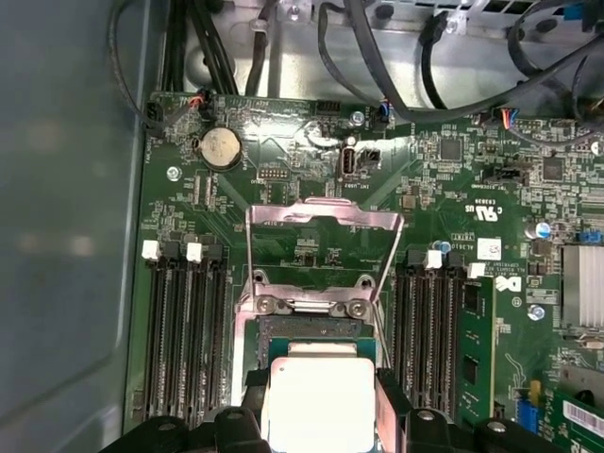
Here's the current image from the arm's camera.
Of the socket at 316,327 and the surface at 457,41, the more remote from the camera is the surface at 457,41.
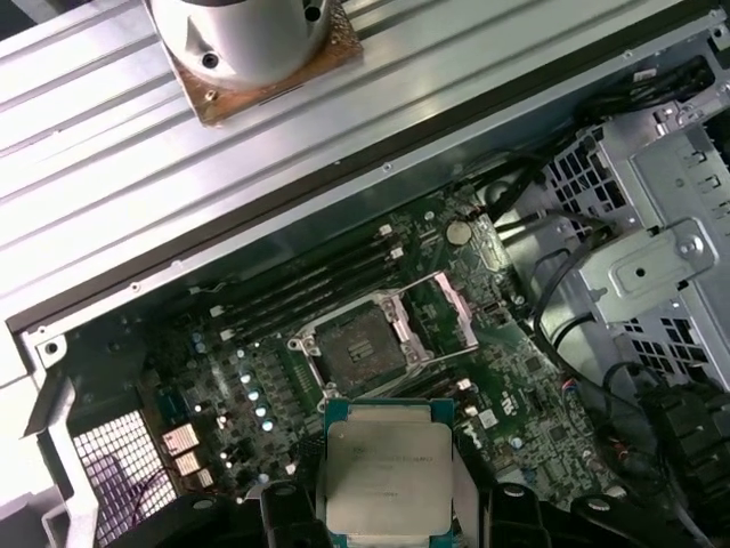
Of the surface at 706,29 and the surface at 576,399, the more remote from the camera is the surface at 576,399.
